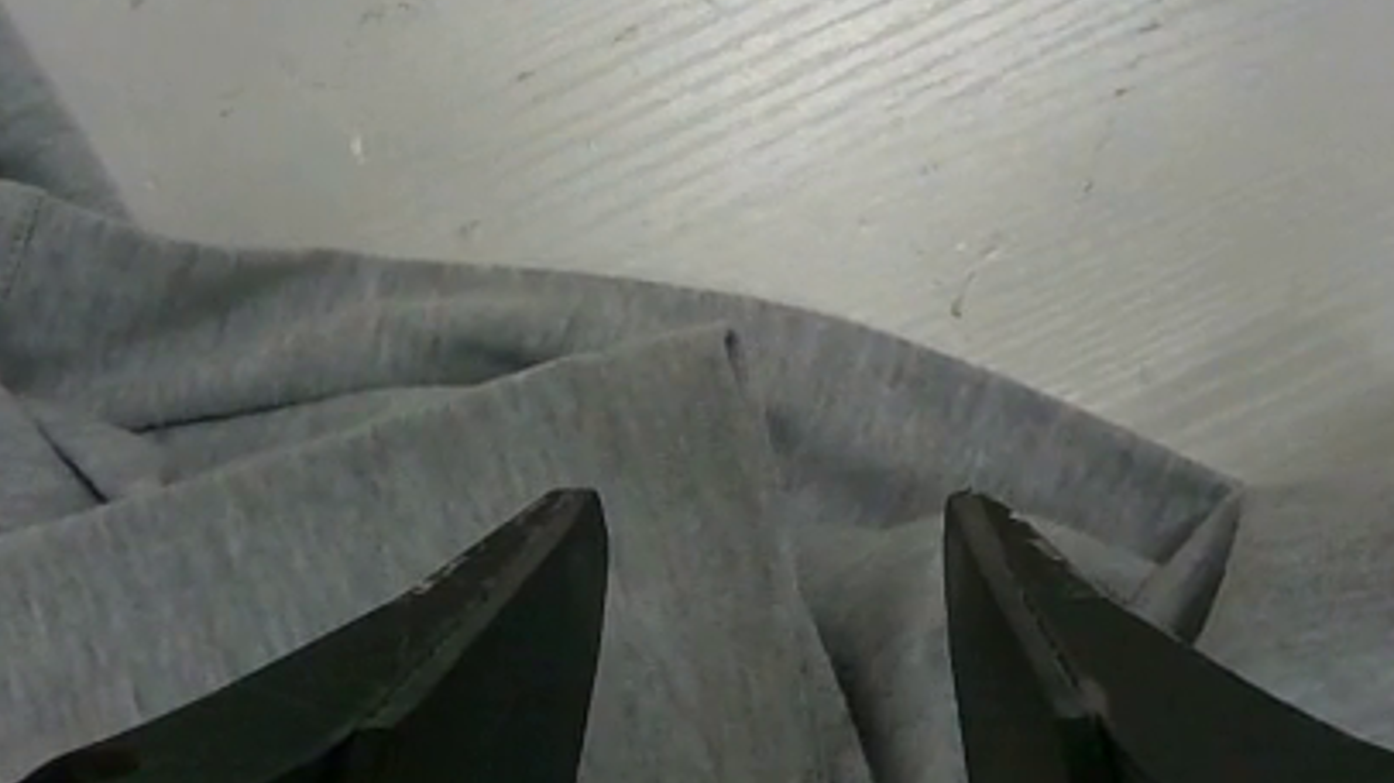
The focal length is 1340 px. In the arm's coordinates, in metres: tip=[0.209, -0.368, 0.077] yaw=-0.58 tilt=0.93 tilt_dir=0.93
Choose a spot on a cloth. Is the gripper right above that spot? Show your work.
Cloth: at (73, 461)
Where the gripper would land: (757, 514)
Gap right in the picture ≈ -0.090 m
Gap up in the picture ≈ 0.007 m
Picture right, in the arm's axes = (cos(yaw), sin(yaw)) = (cos(-0.58), sin(-0.58)) = (0.836, -0.548)
Picture up, in the arm's axes = (-sin(yaw), cos(yaw)) = (0.548, 0.836)
Move = gap right × picture right + gap up × picture up = -0.090 × (0.836, -0.548) + 0.007 × (0.548, 0.836) = (-0.071, 0.055) m
Target = tip + move = (0.209, -0.368) + (-0.071, 0.055) = (0.138, -0.313) m
Length of the move = √((-0.071)² + 0.055²) = 0.090 m
Lined up (within 0.02 m)? 0.090 ≥ 0.02, so no
